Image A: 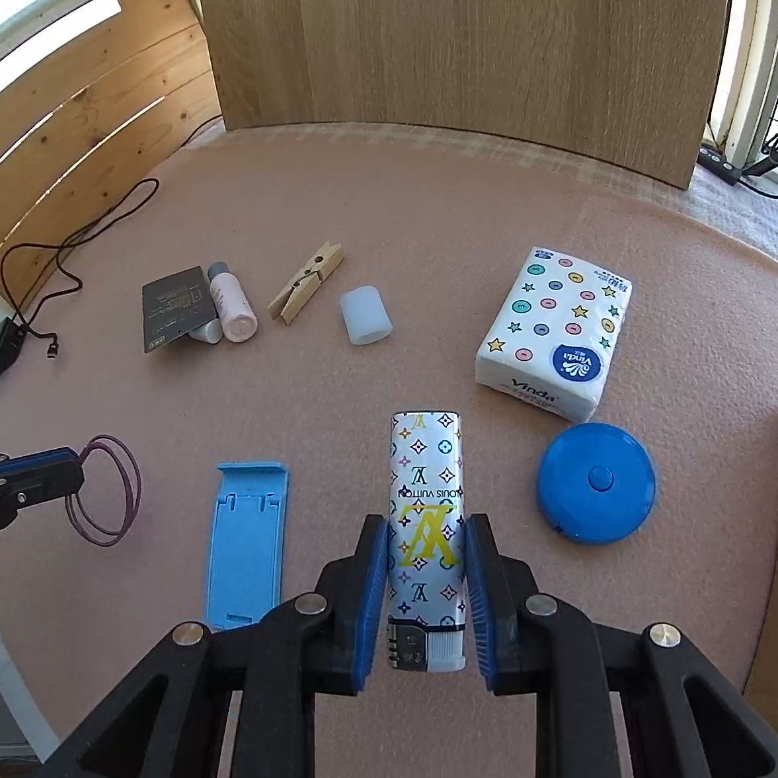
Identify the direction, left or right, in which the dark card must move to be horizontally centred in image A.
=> Right.
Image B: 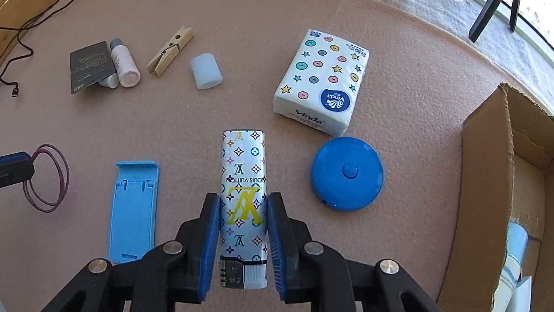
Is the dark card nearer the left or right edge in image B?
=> Left.
